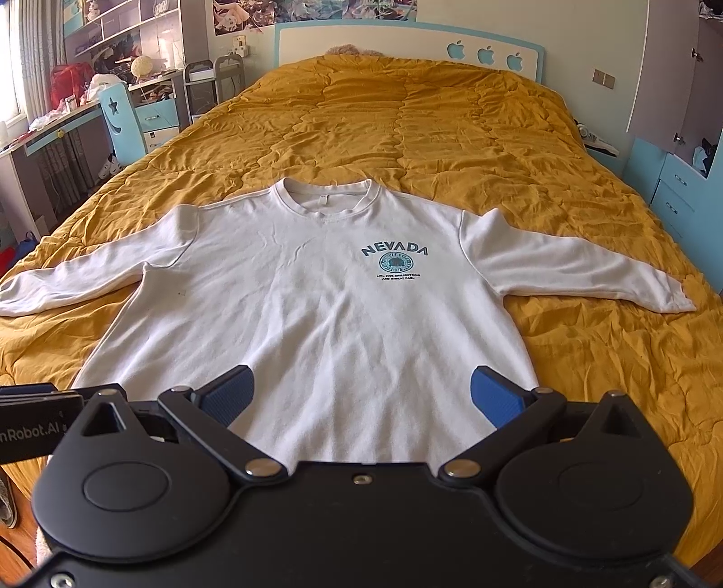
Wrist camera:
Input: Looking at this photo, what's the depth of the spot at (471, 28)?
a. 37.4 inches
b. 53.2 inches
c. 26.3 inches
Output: b. 53.2 inches
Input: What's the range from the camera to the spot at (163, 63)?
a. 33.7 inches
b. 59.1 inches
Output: b. 59.1 inches
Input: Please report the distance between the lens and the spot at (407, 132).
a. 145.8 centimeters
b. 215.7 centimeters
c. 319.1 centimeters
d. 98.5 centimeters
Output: d. 98.5 centimeters
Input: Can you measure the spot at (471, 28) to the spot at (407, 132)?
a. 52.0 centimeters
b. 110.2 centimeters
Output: b. 110.2 centimeters
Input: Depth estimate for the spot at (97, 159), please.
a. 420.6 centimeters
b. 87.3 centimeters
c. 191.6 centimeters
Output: c. 191.6 centimeters
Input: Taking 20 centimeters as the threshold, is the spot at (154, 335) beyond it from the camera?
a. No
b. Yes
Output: b. Yes
